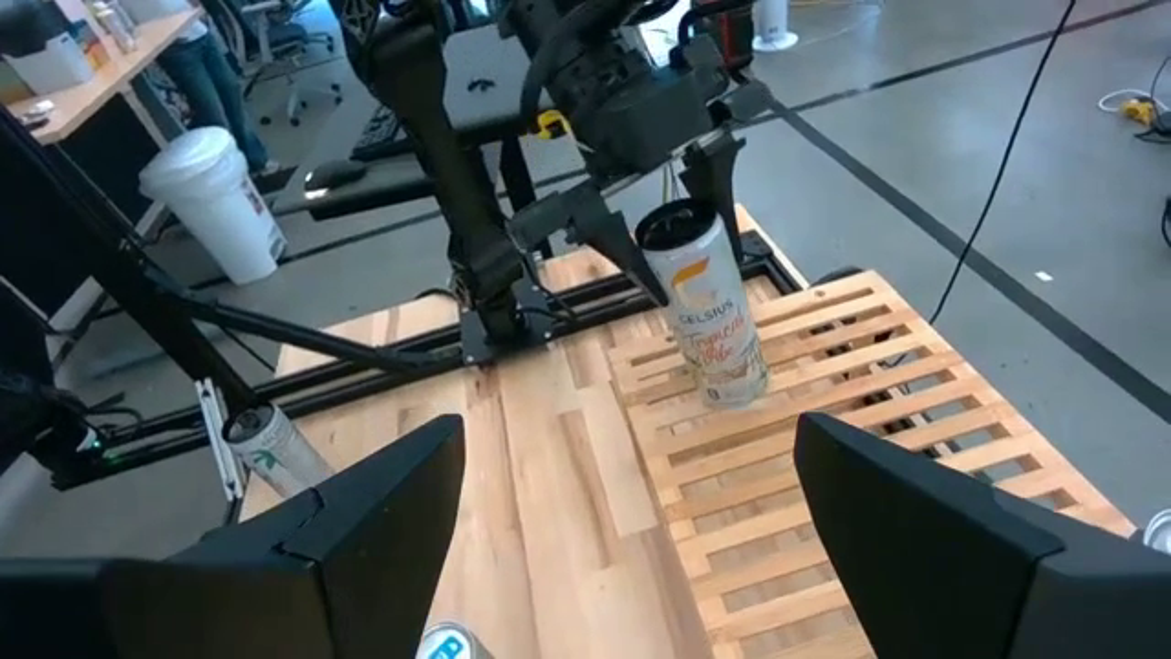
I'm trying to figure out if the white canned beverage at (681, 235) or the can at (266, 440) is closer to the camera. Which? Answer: white canned beverage
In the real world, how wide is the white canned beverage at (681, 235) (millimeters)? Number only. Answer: 54
